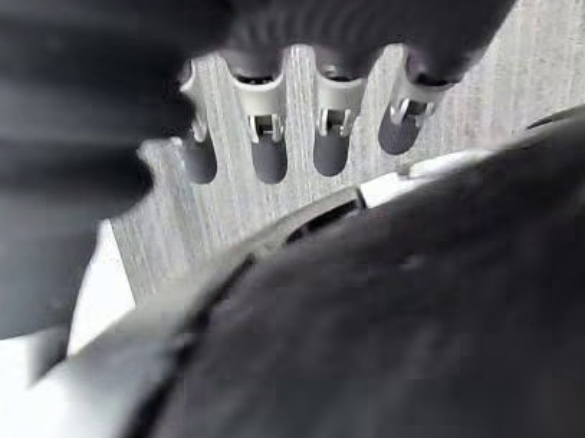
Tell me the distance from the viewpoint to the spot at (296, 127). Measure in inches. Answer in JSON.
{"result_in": 26.7}

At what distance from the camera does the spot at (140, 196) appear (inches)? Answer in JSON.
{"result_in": 2.7}

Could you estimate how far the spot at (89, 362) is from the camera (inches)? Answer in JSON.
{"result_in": 2.6}

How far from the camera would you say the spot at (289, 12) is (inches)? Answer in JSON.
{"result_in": 2.9}

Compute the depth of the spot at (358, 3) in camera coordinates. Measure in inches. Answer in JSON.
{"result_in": 2.8}

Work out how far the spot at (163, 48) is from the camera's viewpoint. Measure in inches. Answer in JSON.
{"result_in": 2.3}

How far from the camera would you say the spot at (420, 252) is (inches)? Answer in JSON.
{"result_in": 2.5}

